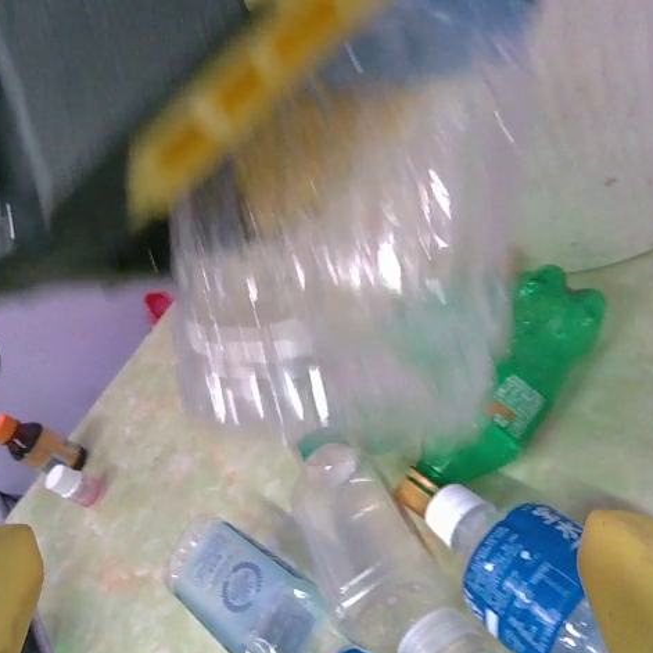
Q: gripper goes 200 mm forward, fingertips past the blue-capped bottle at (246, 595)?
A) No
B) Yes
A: B)
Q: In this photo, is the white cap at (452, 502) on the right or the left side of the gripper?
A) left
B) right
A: B)
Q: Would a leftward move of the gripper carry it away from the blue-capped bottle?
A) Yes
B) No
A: B)
